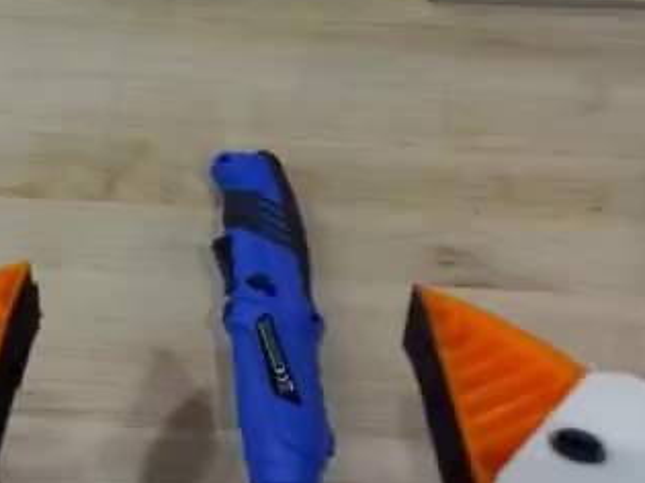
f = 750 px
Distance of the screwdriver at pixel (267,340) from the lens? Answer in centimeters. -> 40.7 centimeters.
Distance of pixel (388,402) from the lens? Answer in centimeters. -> 44.8 centimeters.
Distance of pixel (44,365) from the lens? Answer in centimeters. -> 42.6 centimeters.
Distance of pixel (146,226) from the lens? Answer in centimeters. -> 46.6 centimeters.
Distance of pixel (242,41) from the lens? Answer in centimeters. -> 52.5 centimeters.
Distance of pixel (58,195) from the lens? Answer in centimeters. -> 46.5 centimeters.
